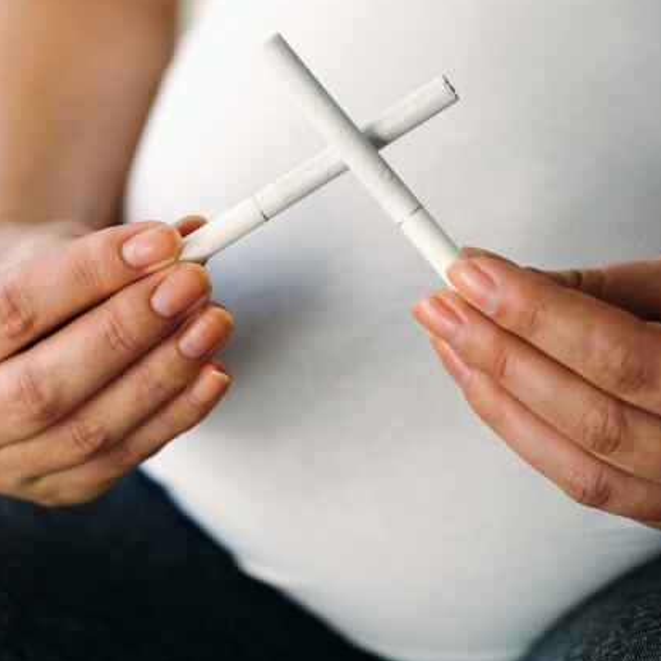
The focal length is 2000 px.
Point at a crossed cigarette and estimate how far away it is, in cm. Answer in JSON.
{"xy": [340, 162], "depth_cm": 51.3}
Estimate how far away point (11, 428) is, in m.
0.557
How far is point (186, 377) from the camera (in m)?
0.544
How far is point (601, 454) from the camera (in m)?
0.504
